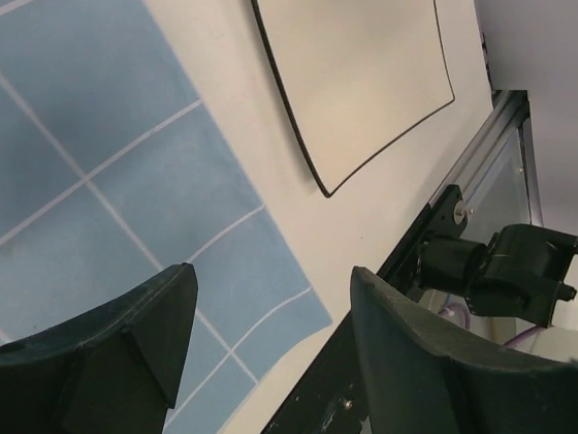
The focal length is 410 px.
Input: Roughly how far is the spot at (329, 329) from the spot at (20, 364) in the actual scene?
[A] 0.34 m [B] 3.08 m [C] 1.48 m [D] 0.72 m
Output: A
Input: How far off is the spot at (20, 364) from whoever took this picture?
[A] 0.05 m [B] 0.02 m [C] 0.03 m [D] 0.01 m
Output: A
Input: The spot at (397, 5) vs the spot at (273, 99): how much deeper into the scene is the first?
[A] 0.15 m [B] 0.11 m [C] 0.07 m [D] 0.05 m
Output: C
